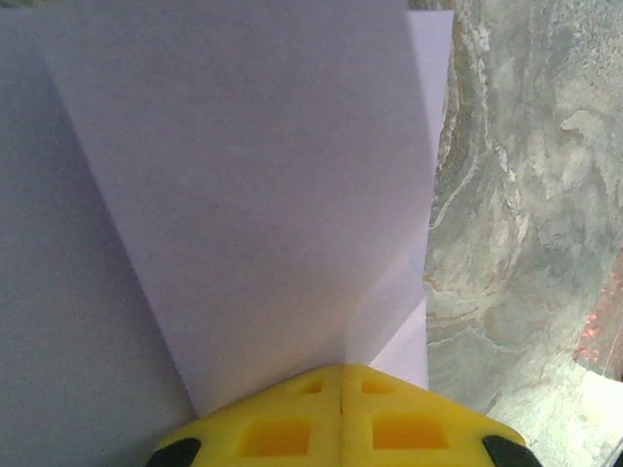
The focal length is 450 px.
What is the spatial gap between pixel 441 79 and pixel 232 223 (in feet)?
0.17

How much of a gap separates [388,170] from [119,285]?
5.1 cm

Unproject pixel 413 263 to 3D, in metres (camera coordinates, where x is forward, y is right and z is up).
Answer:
(0.100, 0.023, -0.007)

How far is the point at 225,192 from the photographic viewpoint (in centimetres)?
6.4

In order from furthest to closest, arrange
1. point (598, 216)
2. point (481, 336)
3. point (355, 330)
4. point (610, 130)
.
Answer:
point (598, 216)
point (610, 130)
point (481, 336)
point (355, 330)

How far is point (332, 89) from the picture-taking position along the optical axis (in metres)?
0.07

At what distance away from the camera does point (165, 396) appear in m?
0.07

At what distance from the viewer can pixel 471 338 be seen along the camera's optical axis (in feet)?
0.44

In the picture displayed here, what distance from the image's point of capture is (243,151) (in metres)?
0.06

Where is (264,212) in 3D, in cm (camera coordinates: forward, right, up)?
(6.9, -0.7, 0.3)

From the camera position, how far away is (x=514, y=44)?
0.10m

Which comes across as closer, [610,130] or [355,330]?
[355,330]

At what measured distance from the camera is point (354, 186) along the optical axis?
80 mm

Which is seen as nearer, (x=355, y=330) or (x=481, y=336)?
(x=355, y=330)

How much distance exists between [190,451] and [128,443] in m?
0.01

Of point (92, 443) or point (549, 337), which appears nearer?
point (92, 443)

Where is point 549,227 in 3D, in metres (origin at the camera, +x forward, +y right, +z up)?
(0.150, 0.081, 0.002)

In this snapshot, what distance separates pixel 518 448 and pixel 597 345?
247mm

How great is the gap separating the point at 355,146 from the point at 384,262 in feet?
0.09

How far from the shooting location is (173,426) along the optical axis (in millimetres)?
71

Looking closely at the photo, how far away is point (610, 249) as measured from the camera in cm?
21.4

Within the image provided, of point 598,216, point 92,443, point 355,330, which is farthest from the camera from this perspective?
point 598,216
